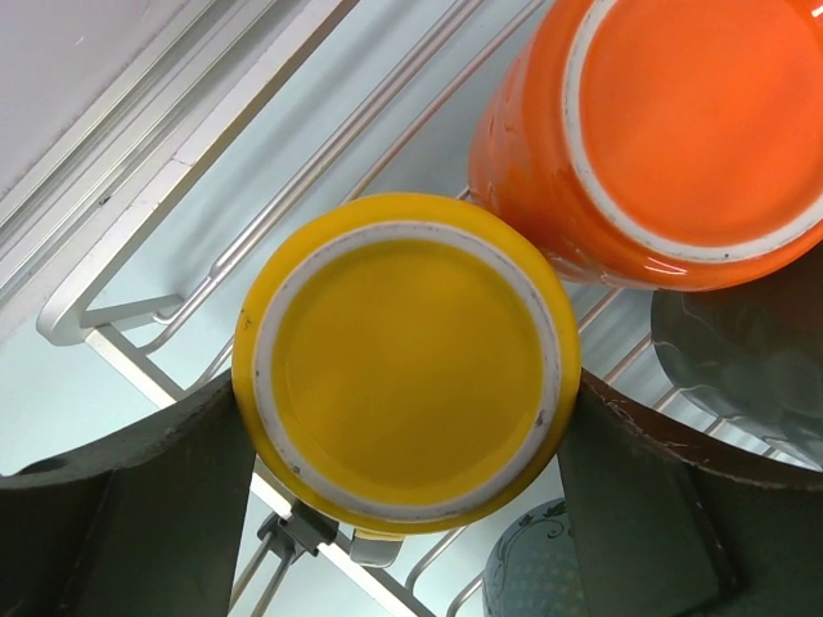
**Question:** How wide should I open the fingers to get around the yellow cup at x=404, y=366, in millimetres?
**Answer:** ~81 mm

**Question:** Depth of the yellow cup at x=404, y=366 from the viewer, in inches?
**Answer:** ~4.6 in

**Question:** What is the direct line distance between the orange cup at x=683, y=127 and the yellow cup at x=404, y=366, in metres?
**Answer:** ~0.079 m

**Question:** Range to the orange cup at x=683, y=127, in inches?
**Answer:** ~4.1 in

